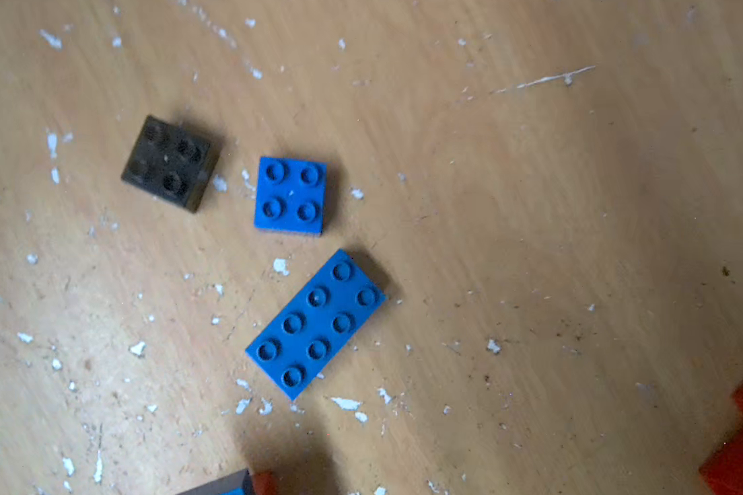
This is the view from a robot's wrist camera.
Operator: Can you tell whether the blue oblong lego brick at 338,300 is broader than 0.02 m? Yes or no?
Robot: Yes.
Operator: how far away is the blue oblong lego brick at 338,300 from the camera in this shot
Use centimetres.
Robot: 21.2 cm.
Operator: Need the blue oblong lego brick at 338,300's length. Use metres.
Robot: 0.062 m.
